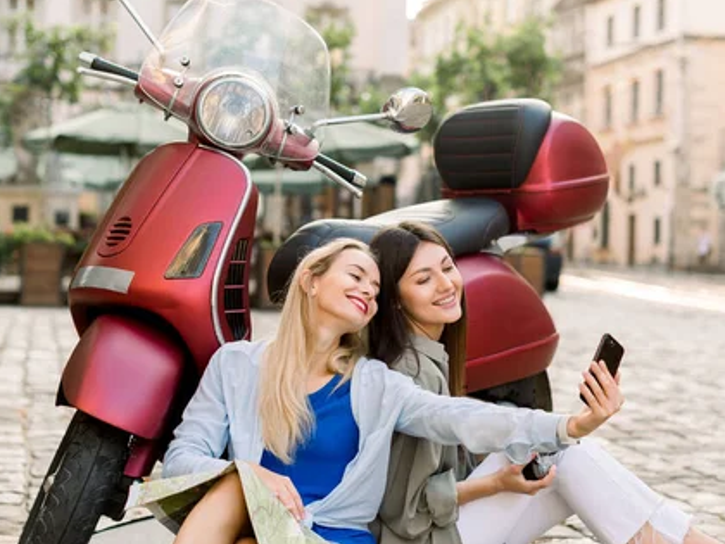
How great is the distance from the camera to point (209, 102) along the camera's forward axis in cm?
346

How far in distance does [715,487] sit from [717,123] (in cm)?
3994

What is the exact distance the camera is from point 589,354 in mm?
11223

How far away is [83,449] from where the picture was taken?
3.23 metres

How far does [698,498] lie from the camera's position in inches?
202

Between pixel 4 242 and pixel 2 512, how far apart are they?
12.1 metres

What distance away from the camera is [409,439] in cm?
314

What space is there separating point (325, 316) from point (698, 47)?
42574mm

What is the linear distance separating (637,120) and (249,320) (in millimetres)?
45000

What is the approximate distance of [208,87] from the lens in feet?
11.4

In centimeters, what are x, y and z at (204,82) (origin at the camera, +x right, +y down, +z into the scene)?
(-40, -49, 347)

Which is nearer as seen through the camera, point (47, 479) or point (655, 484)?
point (47, 479)

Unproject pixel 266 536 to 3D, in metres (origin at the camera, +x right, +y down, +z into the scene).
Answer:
(-0.19, 0.53, 2.71)

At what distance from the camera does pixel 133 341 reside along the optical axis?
330cm

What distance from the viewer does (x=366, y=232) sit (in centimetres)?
383

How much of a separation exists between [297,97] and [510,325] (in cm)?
115

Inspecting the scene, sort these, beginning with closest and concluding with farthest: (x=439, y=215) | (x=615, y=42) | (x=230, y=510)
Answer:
(x=230, y=510) → (x=439, y=215) → (x=615, y=42)

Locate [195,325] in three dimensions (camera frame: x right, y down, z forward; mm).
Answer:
(-407, 131, 3312)

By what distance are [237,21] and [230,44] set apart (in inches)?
2.9

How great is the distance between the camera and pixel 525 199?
4.80 m

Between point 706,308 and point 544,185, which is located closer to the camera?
point 544,185

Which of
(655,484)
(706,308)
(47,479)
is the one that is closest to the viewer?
(47,479)

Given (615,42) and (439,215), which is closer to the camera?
(439,215)
